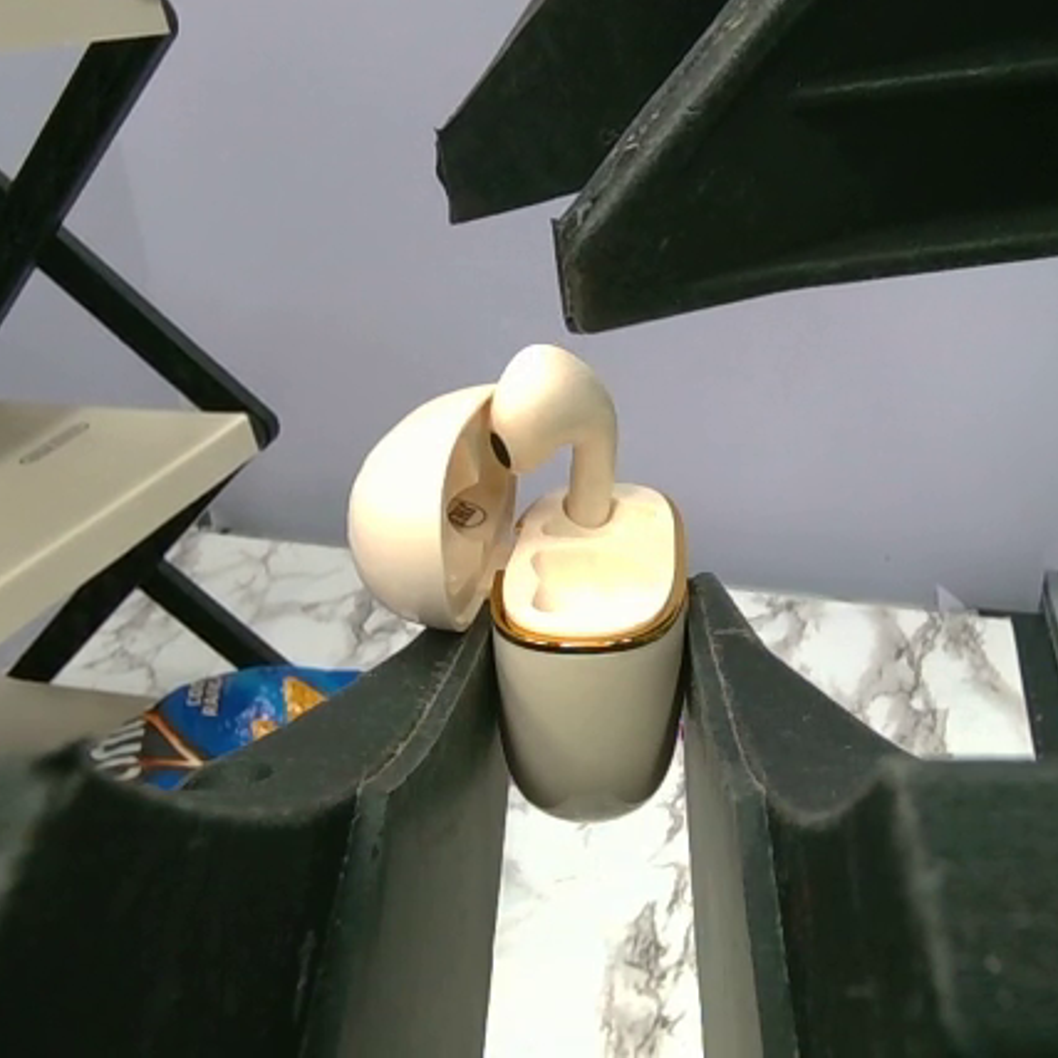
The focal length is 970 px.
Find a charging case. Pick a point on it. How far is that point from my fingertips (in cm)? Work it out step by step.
Where the fingertips would meet: at (599, 597), depth ≈ 14.9 cm
Charging case: at (588, 600), depth ≈ 11.2 cm
Forward = object depth − fingertip depth = 11.2 − 14.9 = -3.7 cm
Right of the fingertips ≈ 0.0 cm
Down from the fingertips ≈ -0.4 cm
Distance = √(forward² + right² + down²) = √((-3.7)² + 0.0² + (-0.4)²) = 3.7 cm
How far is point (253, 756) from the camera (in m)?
0.08
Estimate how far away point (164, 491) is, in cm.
44.6
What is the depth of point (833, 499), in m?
0.76
